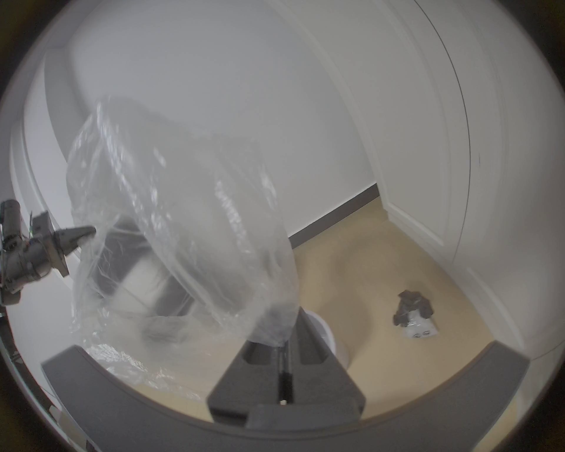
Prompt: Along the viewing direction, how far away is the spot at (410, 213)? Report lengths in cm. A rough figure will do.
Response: 43 cm.

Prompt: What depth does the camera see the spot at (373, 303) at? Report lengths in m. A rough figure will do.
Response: 0.47 m.

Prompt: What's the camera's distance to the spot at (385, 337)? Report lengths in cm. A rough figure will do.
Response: 36 cm.

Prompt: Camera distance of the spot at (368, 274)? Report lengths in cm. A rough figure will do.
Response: 56 cm.

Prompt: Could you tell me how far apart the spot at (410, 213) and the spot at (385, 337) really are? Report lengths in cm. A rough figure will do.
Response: 42 cm.

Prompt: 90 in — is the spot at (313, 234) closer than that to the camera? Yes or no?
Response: Yes.

